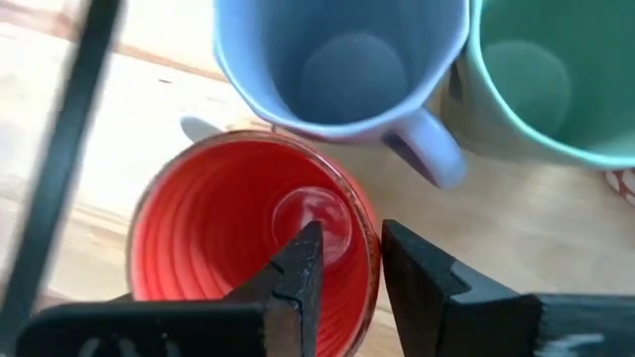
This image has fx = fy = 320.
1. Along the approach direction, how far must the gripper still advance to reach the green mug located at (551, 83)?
10.1 cm in the pointing direction.
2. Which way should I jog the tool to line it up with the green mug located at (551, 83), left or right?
Right, no doubt.
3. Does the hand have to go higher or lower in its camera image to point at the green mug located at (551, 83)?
Up, in its own frame.
